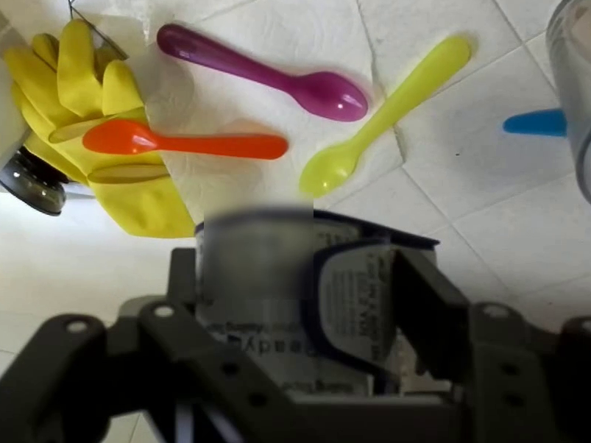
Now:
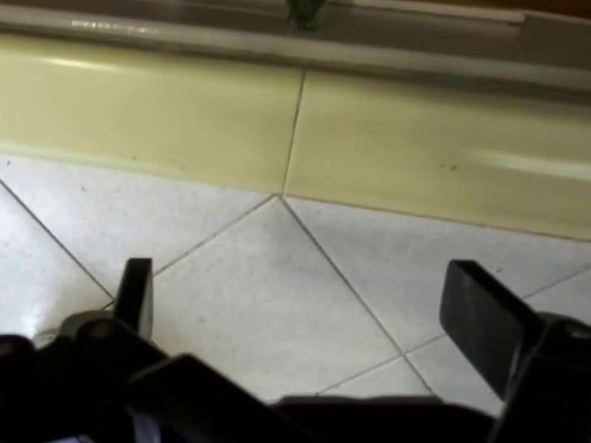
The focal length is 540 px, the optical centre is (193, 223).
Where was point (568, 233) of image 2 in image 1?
out of view
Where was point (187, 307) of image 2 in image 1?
out of view
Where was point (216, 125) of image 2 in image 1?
out of view
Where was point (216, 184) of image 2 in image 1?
out of view
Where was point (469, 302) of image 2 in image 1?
on the gripper
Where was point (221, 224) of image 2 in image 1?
out of view
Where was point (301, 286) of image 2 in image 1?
out of view
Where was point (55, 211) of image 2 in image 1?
out of view
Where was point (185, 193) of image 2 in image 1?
out of view
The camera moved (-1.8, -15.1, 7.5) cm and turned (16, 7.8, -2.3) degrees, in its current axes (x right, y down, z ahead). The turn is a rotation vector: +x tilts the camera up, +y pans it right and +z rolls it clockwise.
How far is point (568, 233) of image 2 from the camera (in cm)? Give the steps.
In image 1: out of view, so can't triangulate
Estimated depth: about 23.4 cm
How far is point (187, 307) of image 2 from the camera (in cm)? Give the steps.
In image 1: out of view, so can't triangulate
Estimated depth: about 28.6 cm
